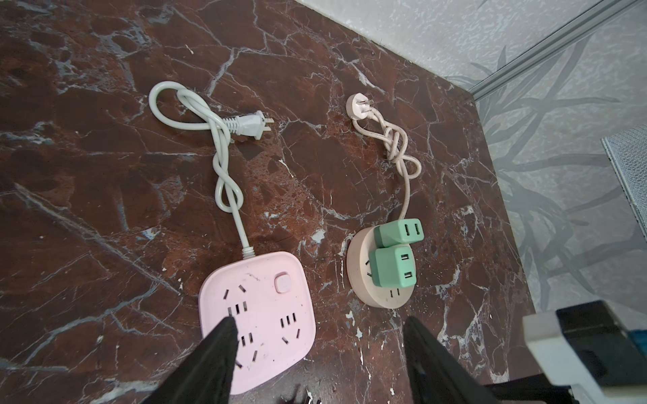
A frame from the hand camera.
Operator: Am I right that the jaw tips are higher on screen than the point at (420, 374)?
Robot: Yes
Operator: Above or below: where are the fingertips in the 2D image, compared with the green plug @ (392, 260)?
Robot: Below
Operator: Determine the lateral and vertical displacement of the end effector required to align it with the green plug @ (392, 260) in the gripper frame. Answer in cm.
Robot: 8 right; 8 down
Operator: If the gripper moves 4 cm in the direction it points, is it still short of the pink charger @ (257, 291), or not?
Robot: Yes
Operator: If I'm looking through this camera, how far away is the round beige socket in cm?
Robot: 28
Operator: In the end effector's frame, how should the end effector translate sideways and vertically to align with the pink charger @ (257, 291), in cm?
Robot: 6 left; 8 down
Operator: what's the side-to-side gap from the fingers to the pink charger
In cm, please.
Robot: 6 left
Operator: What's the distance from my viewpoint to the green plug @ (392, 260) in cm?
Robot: 25
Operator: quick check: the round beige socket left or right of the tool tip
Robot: right
